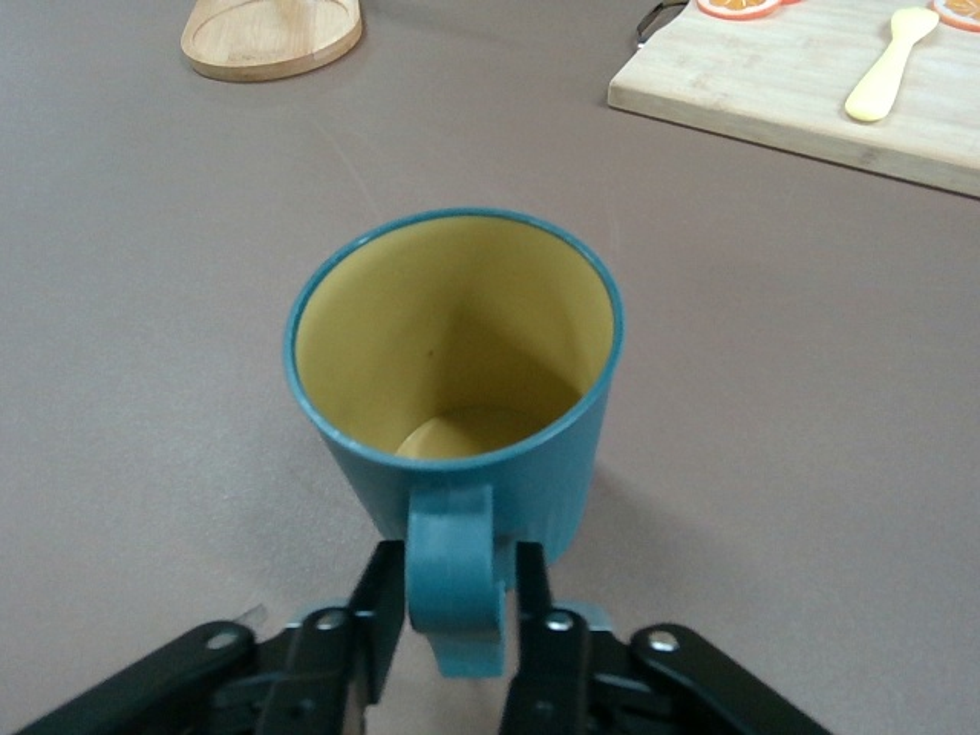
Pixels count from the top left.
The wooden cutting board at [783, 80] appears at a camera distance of 0.358 m.
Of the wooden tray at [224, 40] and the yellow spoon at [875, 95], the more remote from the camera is the wooden tray.
